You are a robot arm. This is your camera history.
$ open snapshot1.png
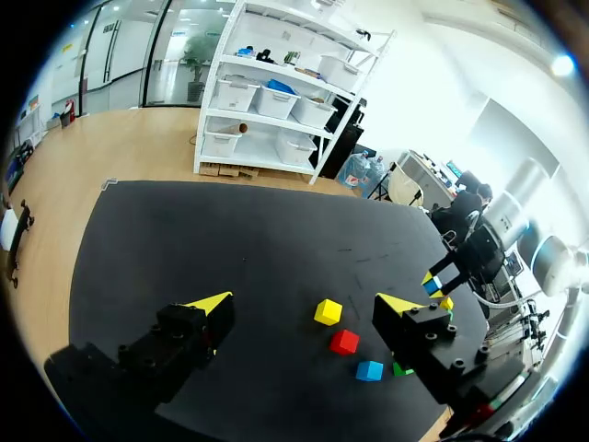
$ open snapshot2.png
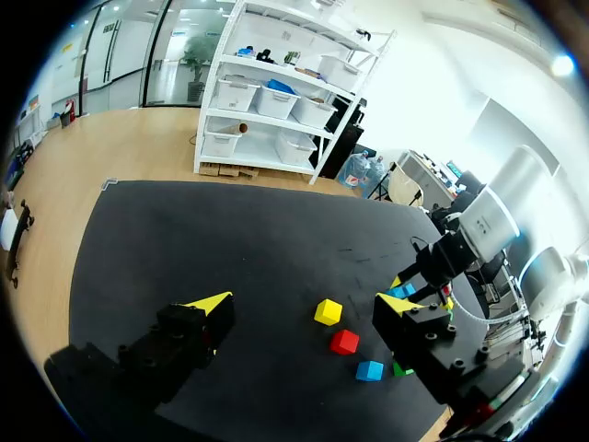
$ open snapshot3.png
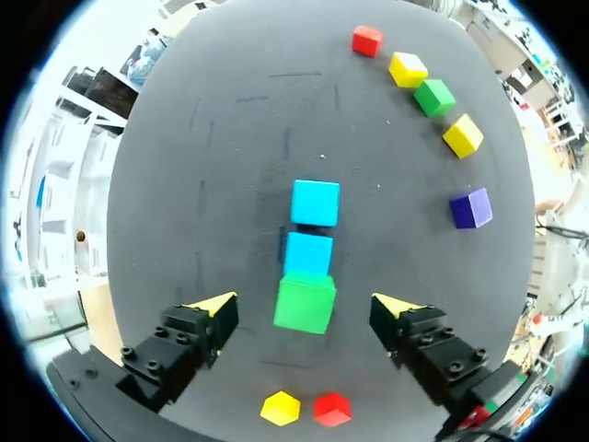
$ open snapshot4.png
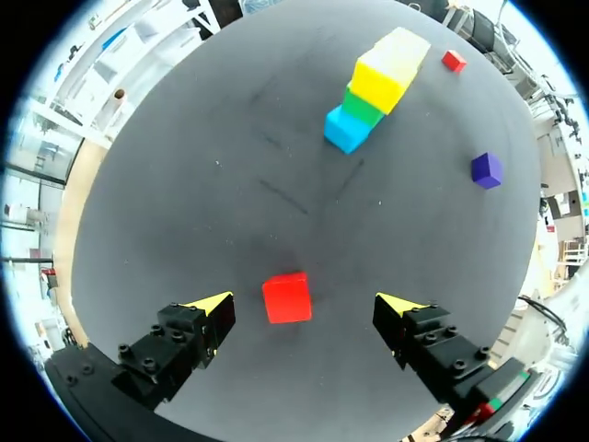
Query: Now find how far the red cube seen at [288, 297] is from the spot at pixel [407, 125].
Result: About 19.7 cm.
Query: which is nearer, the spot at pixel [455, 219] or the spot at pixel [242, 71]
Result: The spot at pixel [455, 219].
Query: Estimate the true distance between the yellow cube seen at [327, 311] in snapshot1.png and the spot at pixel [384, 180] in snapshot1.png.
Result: About 175.9 cm.
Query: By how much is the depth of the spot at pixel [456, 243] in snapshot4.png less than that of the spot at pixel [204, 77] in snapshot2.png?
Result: 174.7 cm.
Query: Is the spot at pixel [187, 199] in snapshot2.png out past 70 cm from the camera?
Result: No.
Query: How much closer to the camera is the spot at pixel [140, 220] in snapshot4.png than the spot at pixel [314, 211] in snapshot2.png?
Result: 29.9 cm.
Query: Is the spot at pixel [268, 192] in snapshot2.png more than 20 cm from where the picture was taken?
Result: Yes.
